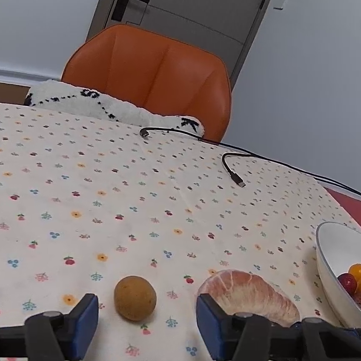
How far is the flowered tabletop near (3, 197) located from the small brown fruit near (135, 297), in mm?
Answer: 137
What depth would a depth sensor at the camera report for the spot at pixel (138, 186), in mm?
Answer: 319
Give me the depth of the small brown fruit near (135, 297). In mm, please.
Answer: 165
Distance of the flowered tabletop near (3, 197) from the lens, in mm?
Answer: 221
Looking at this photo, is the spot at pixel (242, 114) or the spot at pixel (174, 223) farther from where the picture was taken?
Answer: spot at pixel (242, 114)
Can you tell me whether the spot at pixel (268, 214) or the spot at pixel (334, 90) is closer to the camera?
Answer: spot at pixel (268, 214)
